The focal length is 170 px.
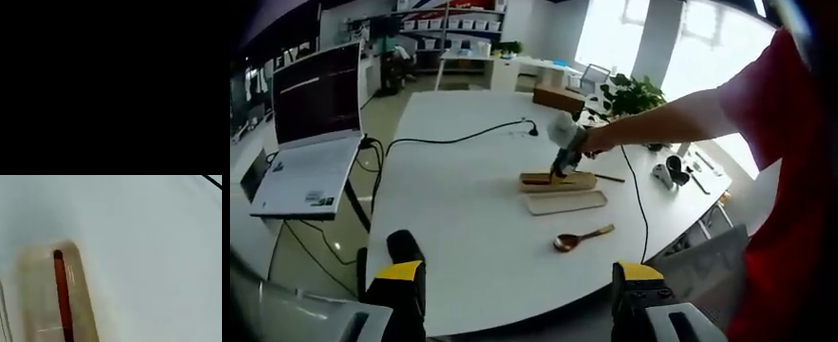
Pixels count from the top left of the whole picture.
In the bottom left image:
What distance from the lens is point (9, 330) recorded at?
0.366 feet

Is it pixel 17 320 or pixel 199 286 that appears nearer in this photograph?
pixel 17 320

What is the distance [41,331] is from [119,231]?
11.7 cm

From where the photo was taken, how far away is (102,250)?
158 mm

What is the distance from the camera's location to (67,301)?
0.131 metres

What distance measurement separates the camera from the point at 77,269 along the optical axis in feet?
0.472

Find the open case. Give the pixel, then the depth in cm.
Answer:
[42, 293], 12.9 cm

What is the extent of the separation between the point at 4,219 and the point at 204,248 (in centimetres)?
23.1

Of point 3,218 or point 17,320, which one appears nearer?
point 17,320

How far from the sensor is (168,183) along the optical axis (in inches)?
8.74

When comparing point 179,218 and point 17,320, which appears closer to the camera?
point 17,320

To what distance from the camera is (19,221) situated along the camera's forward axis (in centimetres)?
15.2

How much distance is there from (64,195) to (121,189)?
6.8cm

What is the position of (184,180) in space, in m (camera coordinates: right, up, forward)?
(0.125, 0.124, 0.237)

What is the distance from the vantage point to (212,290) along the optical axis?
0.566ft

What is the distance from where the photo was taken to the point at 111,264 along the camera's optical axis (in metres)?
0.155

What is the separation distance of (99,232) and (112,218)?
0.076 ft

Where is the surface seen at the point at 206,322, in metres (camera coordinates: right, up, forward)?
(0.109, -0.063, 0.157)
